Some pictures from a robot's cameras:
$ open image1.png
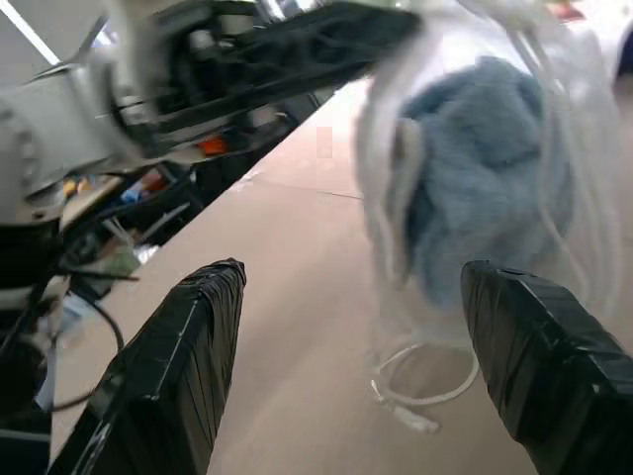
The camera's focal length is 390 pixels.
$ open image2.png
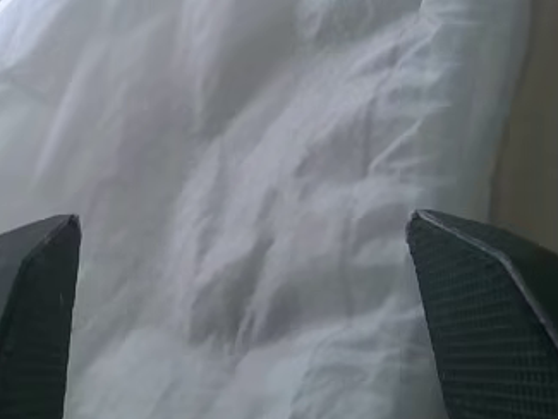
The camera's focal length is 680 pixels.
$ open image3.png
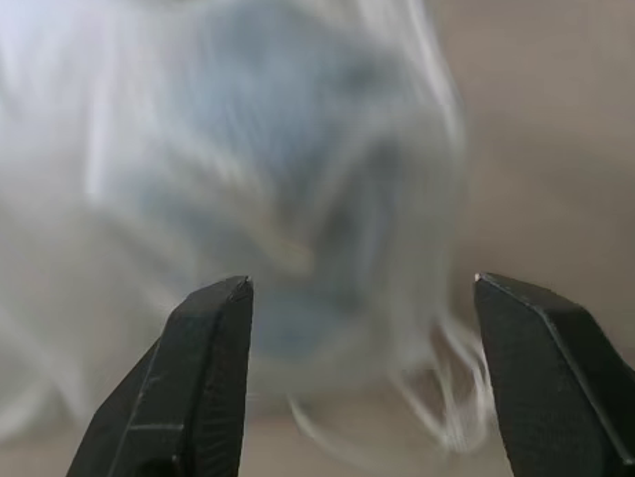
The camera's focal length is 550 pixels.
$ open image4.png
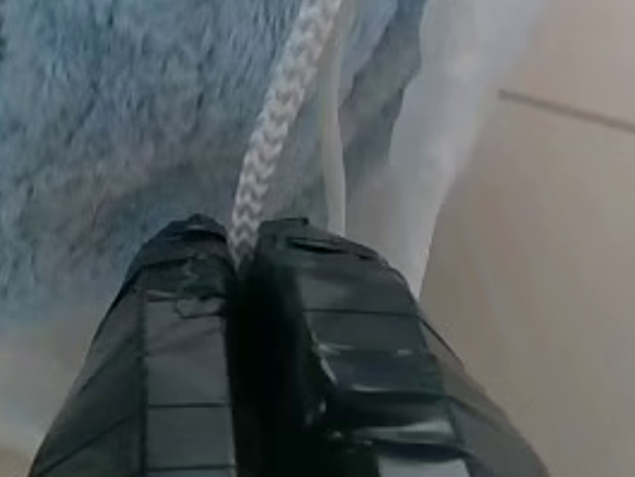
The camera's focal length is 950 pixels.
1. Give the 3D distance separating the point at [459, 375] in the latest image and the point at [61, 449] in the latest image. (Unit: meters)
0.03 metres
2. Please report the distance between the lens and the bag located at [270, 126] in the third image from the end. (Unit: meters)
0.17 metres
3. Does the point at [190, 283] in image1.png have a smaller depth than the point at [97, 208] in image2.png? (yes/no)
yes
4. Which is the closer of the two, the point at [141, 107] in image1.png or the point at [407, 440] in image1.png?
the point at [141, 107] in image1.png
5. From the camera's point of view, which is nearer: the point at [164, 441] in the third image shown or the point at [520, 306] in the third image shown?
the point at [164, 441] in the third image shown
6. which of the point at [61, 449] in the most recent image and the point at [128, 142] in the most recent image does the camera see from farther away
the point at [128, 142] in the most recent image
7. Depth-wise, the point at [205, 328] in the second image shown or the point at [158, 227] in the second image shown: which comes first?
the point at [205, 328] in the second image shown
